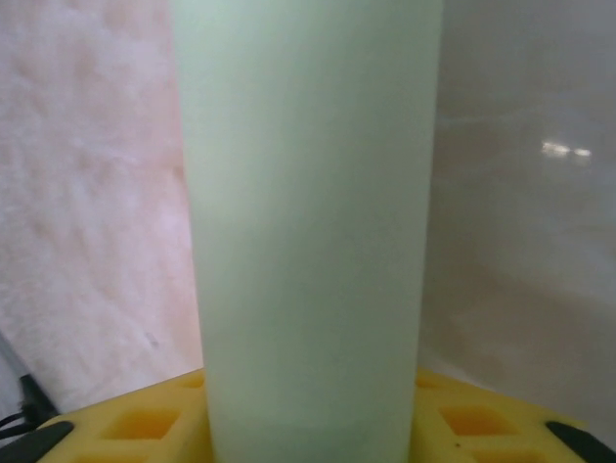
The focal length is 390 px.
### Compared with the surface at (149, 261), is the arched sheet seen at (308, 222) closer to the camera?
Yes

### camera to the surface at (592, 294) distance pls
Measure in cm. A rough figure will do.
8 cm

### Do you think the surface at (356, 450) or the surface at (139, 235) is closer to the camera?
The surface at (356, 450)

